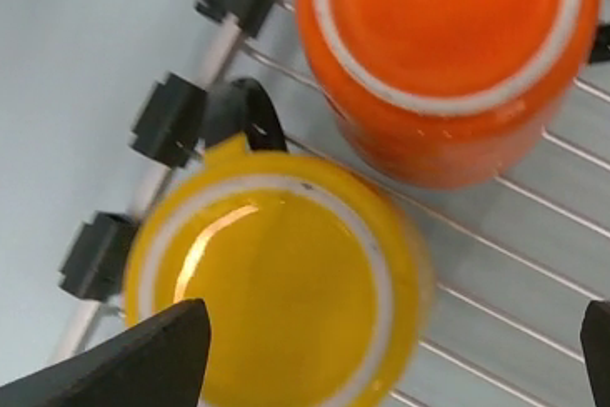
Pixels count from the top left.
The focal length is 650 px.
> Excluding the object nearer the right edge of the view, which one remains, the yellow mug located at (267, 296) or the orange mug located at (445, 4)?
the yellow mug
> Once the picture is rotated 180 degrees, which would have the larger top-origin y pixel value, the orange mug located at (445, 4) or the yellow mug located at (267, 296)?
the orange mug
> Drawing a vertical line through the yellow mug located at (267, 296), how many of the orange mug located at (445, 4) and the yellow mug located at (267, 296) lie strictly to its left in the picture: none or one?
none
